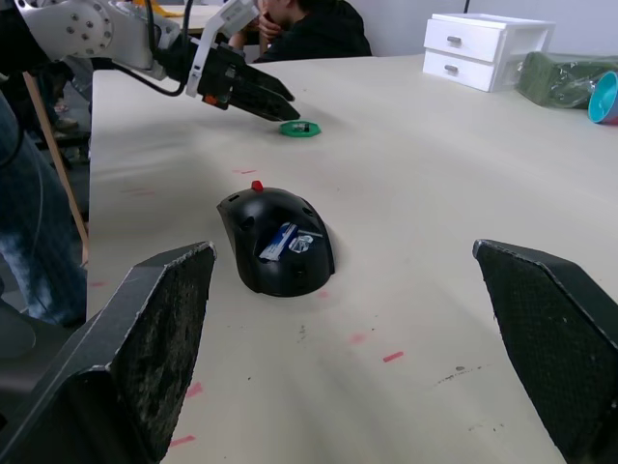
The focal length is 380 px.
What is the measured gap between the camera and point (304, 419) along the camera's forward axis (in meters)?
0.158

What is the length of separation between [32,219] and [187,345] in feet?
3.386

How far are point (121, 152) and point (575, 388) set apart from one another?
0.415 m

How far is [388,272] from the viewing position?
0.242 m

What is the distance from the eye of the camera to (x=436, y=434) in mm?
154

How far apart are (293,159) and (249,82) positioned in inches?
4.16

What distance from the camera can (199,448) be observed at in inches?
5.76

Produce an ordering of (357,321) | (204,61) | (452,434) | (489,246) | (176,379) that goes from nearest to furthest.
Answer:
(176,379) → (489,246) → (452,434) → (357,321) → (204,61)

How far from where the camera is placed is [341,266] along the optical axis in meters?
0.245

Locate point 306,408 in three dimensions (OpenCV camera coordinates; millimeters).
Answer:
(-1, 77, 162)

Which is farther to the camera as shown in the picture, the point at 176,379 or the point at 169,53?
the point at 169,53

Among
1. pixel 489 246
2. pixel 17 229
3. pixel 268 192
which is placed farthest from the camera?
pixel 17 229

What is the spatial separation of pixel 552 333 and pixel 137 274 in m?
0.080

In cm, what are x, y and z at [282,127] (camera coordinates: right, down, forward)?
(-3.2, -12.0, 44.6)

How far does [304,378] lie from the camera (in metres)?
0.175

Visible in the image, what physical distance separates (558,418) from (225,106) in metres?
0.416

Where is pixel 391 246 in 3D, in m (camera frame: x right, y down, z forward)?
(0.057, 0.013, 0.265)

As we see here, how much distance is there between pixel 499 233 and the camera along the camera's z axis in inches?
11.09

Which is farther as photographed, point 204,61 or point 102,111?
point 102,111

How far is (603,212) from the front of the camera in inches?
12.44

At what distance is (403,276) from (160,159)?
0.873 feet

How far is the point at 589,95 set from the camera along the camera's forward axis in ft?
1.788

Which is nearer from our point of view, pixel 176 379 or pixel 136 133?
pixel 176 379
